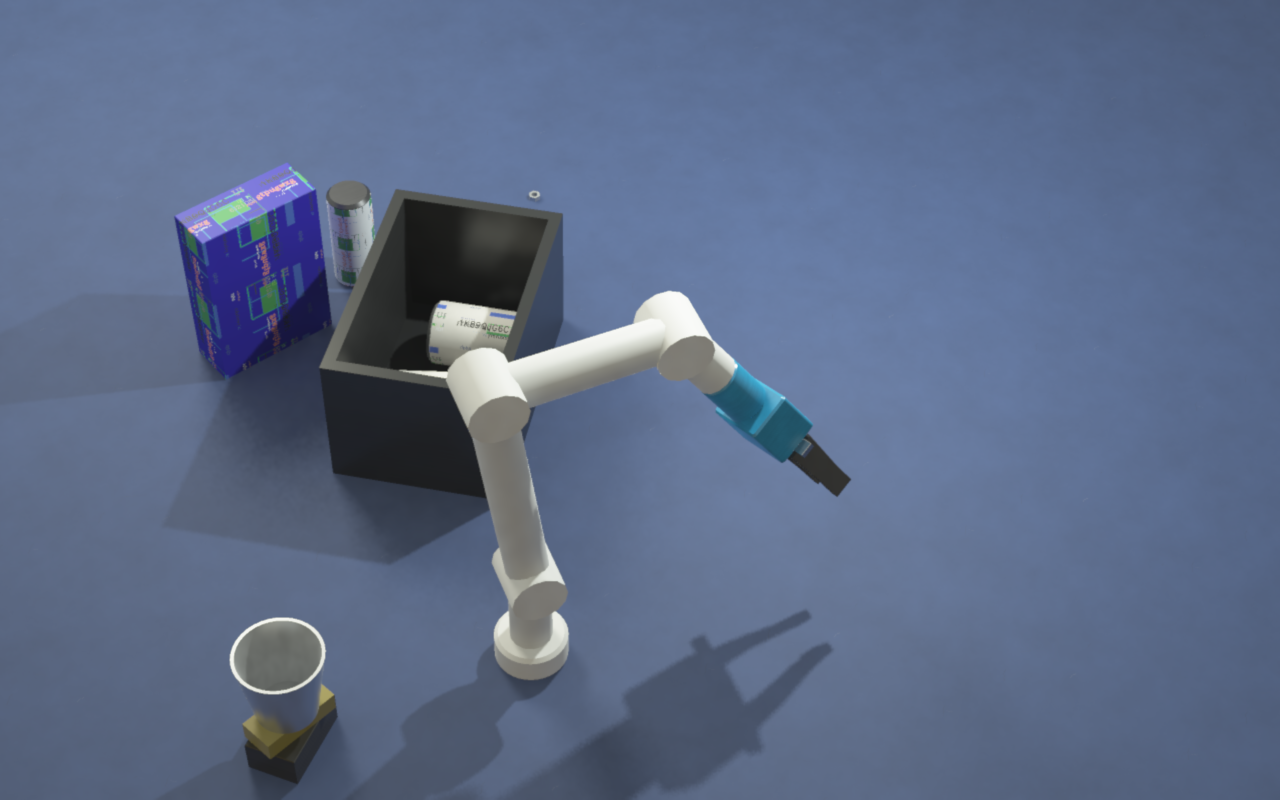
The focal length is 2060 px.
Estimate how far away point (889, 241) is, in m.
2.621
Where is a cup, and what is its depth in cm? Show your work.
Location: (280, 669)
Opposite edges: (277, 618), (277, 732)
Size in pixels = 732 − 618 = 114 px
Actual size ≈ 11.0 cm
Depth = focal length × actual size ÷ size in pixels = 2060 × 11.0 ÷ 114 = 198.8 cm
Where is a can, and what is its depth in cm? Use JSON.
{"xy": [350, 228], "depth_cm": 246.6}
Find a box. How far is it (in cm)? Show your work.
Location: (255, 269)
Opposite edges: (187, 283), (323, 258)
Size in pixels = √((323 − 187)² + (283 − 258)²) = 138 px
Actual size ≈ 16.0 cm
Depth = focal length × actual size ÷ size in pixels = 2060 × 16.0 ÷ 138 = 238.8 cm
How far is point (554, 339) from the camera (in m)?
2.467
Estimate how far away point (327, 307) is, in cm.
247.1
